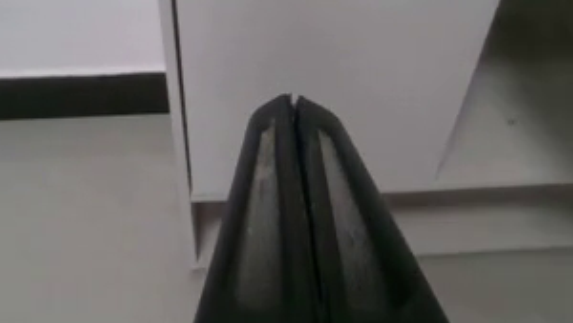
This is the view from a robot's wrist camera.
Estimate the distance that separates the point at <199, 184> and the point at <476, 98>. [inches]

11.4 inches

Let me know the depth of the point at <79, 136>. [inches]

26.6 inches

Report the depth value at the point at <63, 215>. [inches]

24.6 inches

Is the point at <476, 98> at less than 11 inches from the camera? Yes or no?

no

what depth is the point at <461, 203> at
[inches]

25.8 inches

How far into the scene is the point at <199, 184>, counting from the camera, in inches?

19.3 inches

